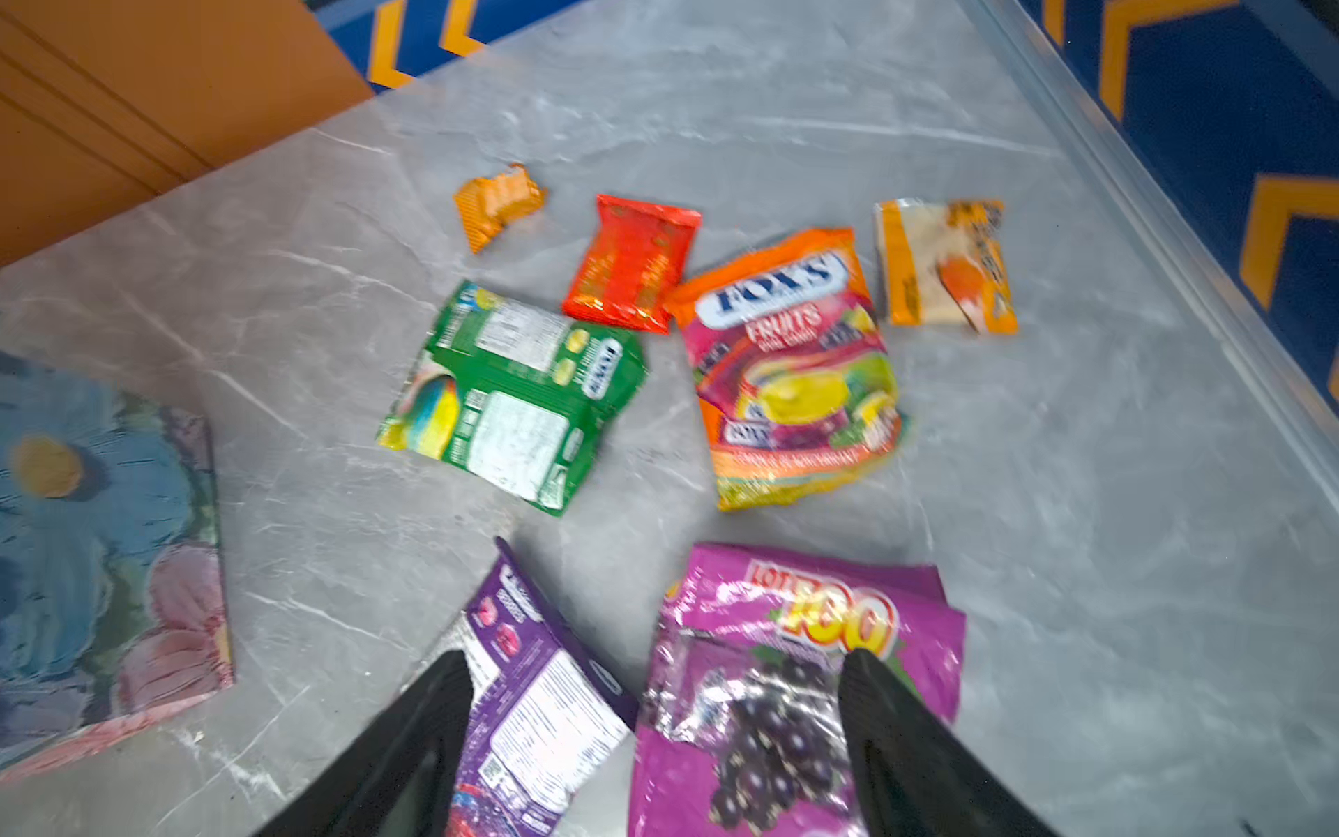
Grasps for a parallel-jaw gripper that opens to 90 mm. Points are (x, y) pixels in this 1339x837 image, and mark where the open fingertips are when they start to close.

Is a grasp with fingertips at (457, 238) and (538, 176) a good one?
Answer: Yes

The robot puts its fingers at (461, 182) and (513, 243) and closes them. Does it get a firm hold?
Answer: Yes

